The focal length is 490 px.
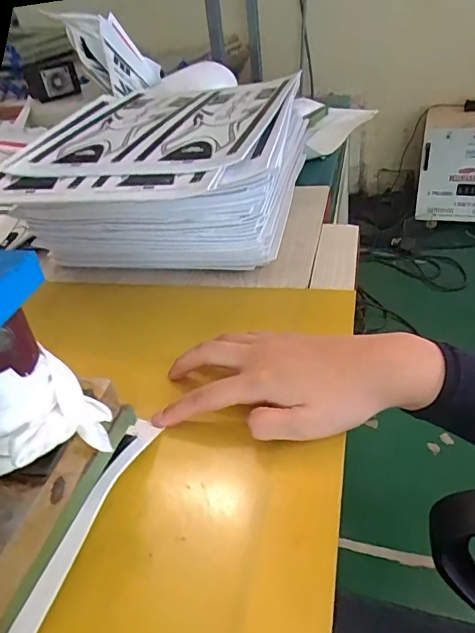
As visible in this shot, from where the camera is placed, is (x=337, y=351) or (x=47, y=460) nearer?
(x=47, y=460)

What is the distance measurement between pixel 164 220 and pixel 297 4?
1.814 meters

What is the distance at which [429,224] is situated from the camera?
6.780ft

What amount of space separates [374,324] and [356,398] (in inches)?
55.64

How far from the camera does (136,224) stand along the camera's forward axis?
0.463 m

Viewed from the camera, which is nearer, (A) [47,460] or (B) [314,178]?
(A) [47,460]

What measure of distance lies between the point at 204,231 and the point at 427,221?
184.0cm

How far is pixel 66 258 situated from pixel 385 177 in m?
2.048

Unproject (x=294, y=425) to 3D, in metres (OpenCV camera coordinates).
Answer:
(0.035, 0.068, 0.305)

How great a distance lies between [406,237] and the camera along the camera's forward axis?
2030mm

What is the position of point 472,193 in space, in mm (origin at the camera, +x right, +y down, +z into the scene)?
(962, -506, 2008)

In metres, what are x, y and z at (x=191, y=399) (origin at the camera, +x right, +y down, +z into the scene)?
(-0.031, 0.056, 0.330)

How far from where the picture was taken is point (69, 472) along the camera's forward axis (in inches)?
10.14

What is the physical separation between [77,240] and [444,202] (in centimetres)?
188.8

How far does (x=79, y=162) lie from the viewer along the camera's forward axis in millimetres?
469

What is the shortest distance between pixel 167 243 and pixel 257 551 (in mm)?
295

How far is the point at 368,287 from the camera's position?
1.877 m

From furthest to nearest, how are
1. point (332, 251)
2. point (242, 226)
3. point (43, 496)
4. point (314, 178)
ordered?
point (314, 178) → point (332, 251) → point (242, 226) → point (43, 496)

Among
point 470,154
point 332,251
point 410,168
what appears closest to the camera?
point 332,251

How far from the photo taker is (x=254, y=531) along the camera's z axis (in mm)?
288

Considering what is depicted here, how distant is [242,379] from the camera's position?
0.321 meters

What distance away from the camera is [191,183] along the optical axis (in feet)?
1.304

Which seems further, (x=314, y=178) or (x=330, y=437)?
(x=314, y=178)
